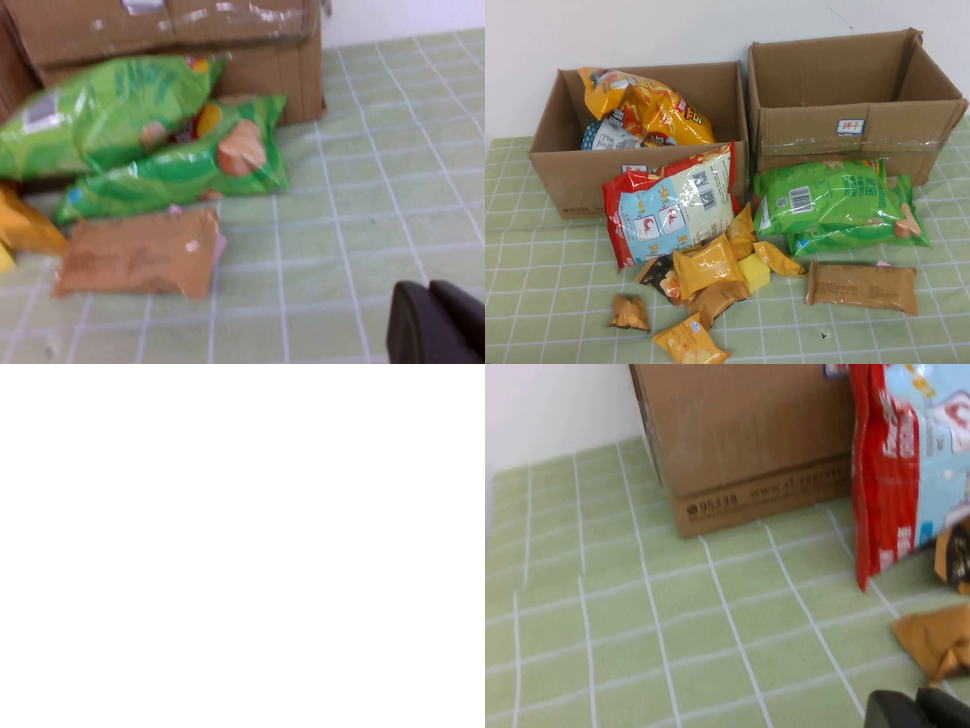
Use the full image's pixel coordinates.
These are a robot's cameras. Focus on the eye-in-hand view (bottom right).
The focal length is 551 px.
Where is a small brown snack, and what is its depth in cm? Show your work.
Position in the image: (940, 639)
Opposite edges: (937, 609), (950, 676)
Apparent size = sqrt((950 - 937)^2 + (676 - 609)^2) = 68 px
Real size ≈ 3.8 cm
Distance = focal length * real size / apparent size = 551 * 3.8 / 68 = 30.8 cm
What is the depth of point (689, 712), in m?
0.318
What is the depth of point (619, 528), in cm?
48.4
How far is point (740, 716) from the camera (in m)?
0.310
